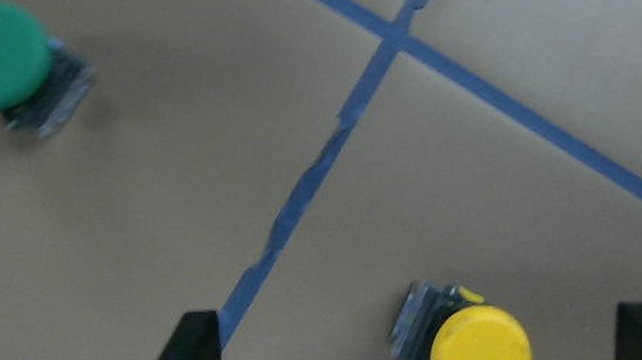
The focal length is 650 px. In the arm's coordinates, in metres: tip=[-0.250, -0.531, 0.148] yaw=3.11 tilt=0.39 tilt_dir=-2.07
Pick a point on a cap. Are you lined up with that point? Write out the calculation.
Cap: pixel (481, 359)
Spot straight below the gripper: (335, 286)
Offset right in the image ≈ 0.043 m
Offset up in the image ≈ -0.022 m
Image right, in the arm's axes = (cos(yaw), sin(yaw)) = (cos(3.11), sin(3.11)) = (-1.000, 0.032)
Image up, in the arm's axes = (-sin(yaw), cos(yaw)) = (-0.032, -1.000)
Move = offset right × image right + offset up × image up = 0.043 × (-1.000, 0.032) + (-0.022) × (-0.032, -1.000) = (-0.042, 0.023) m
New position = tip + move = (-0.250, -0.531) + (-0.042, 0.023) = (-0.292, -0.508) m
Length of the move = √((-0.042)² + 0.023²) = 0.048 m
Lined up (within 0.02 m)? 0.048 ≥ 0.02, so no
